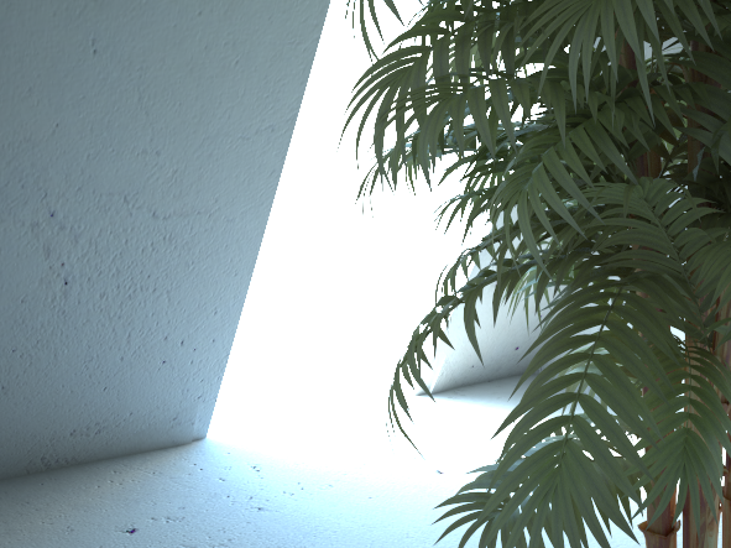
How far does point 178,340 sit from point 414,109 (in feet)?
5.78

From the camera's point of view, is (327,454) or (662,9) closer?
(662,9)

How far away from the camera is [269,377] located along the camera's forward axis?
3.41m

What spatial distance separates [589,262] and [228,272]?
1.46 metres

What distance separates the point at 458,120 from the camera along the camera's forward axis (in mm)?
935

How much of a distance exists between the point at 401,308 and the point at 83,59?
158cm

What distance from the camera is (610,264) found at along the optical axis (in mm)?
1157

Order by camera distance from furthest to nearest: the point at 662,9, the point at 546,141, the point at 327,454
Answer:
the point at 327,454, the point at 546,141, the point at 662,9

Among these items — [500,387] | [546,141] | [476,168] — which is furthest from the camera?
[500,387]

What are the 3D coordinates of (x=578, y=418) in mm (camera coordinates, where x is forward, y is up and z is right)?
(1038, -136, 201)

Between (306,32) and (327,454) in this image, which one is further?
(327,454)

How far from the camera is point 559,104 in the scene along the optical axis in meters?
1.00

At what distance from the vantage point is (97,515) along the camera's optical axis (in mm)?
2539

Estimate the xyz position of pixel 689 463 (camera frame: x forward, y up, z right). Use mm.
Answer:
(1066, -183, 314)

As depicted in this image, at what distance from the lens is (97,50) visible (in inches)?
77.6

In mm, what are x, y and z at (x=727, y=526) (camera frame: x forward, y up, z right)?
(1290, -295, 425)

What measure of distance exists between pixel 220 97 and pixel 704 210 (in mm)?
1304

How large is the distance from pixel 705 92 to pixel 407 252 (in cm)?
220

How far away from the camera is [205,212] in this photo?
2.39 meters

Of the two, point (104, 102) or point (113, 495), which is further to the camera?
point (113, 495)

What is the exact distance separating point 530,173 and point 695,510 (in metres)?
0.36

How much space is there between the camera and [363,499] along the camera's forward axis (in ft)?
8.43

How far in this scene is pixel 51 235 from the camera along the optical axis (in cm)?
225
